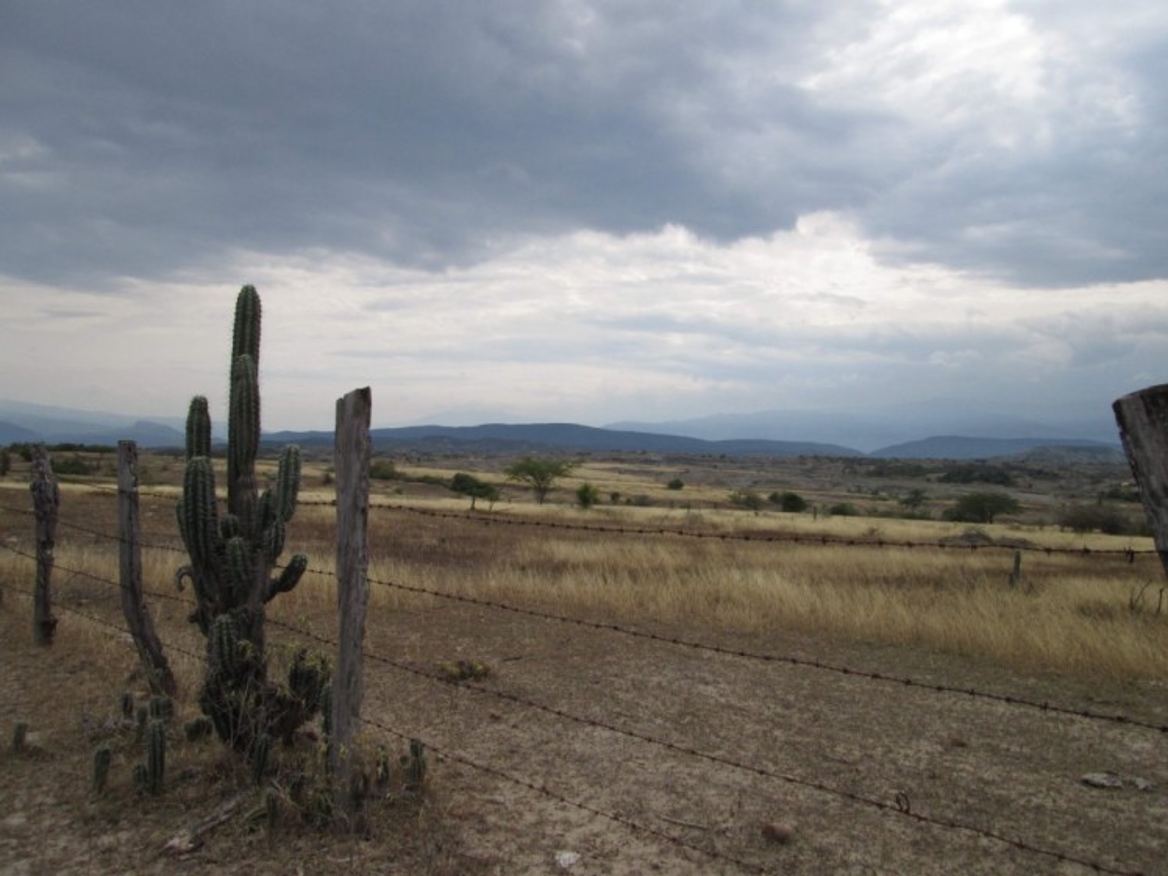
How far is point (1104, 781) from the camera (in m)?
6.367
